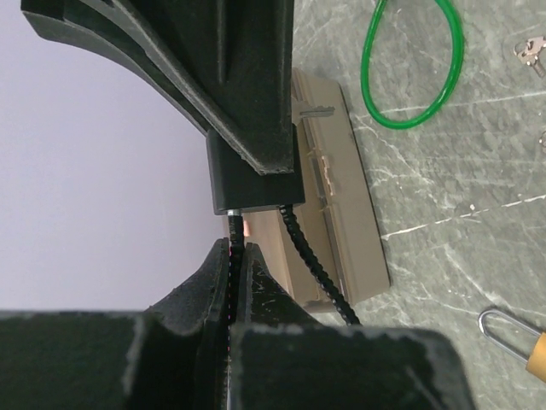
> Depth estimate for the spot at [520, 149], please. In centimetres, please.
45.7 cm
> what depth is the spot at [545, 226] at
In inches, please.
17.3 in
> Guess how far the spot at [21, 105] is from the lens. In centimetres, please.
67.3 cm
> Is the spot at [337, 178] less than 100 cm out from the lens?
yep
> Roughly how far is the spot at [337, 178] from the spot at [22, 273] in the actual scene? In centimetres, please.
56.9 cm
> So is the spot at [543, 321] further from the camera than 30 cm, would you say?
yep
